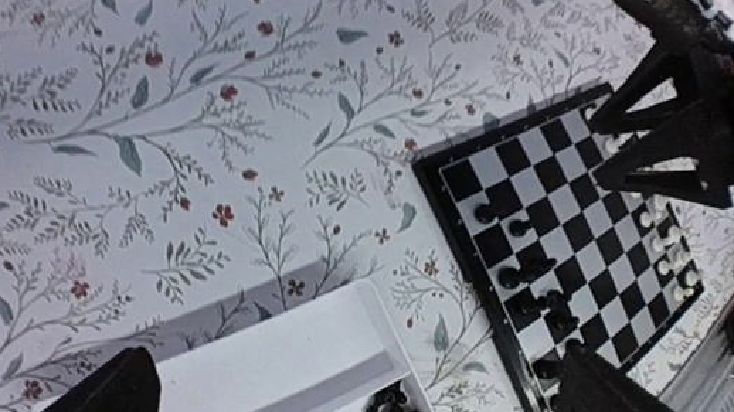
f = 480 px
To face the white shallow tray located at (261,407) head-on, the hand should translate 7.1 cm left and 22.6 cm down.
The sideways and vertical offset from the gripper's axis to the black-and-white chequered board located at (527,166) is 16.0 cm right and 12.5 cm down.
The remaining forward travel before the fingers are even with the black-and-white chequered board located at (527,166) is 32.0 cm.
